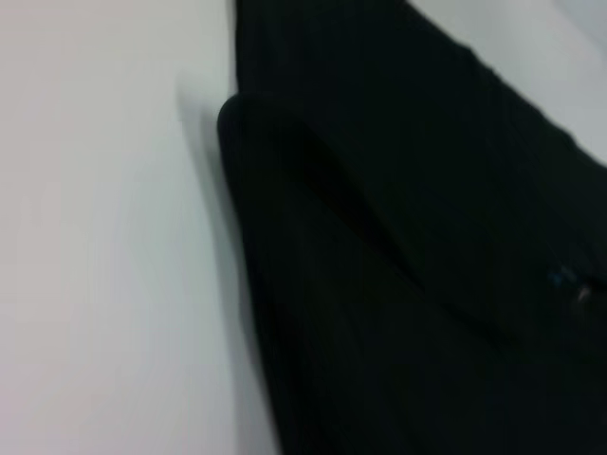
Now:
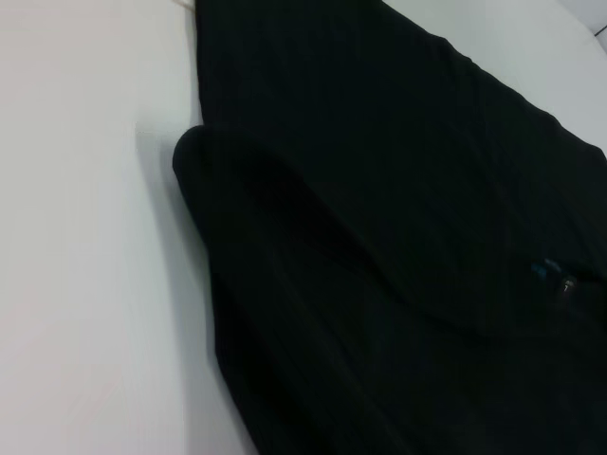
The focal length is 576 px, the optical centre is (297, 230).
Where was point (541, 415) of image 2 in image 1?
[546, 422]
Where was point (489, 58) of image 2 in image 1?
[512, 70]
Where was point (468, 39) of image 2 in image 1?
[492, 49]
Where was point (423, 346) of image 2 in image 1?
[436, 341]
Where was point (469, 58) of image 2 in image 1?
[493, 67]
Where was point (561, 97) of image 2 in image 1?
[578, 115]
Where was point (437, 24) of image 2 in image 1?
[464, 30]
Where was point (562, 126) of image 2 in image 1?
[579, 144]
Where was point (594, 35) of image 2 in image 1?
out of view
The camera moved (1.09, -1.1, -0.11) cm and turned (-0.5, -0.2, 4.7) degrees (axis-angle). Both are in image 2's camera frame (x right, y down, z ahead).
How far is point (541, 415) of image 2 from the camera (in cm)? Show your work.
In image 1: (546, 422)
Lens distortion: small
Corrected for the turn = (546, 422) rotated by (0.5, 0.2, -4.7) degrees = (562, 396)
Shift in x = 562 - 541 = 21 px
Pixels from centre = 562 - 297 = 265 px
Depth = (focal length * move right - pixels from centre * move ahead) / shift = (576 * 1.09 - 265 * (-0.11)) / 21 = (627.84 - (-29.15)) / 21 = 656.99 / 21 = 31.3 cm
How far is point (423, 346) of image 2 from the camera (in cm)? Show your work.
In image 1: (436, 341)
Lens distortion: small
Corrected for the turn = (436, 341) rotated by (0.5, 0.2, -4.7) degrees = (446, 324)
Shift in x = 446 - 423 = 23 px
Pixels from centre = 446 - 297 = 149 px
Depth = (focal length * move right - pixels from centre * move ahead) / shift = (576 * 1.09 - 149 * (-0.11)) / 23 = (627.84 - (-16.39)) / 23 = 644.23 / 23 = 28.0 cm
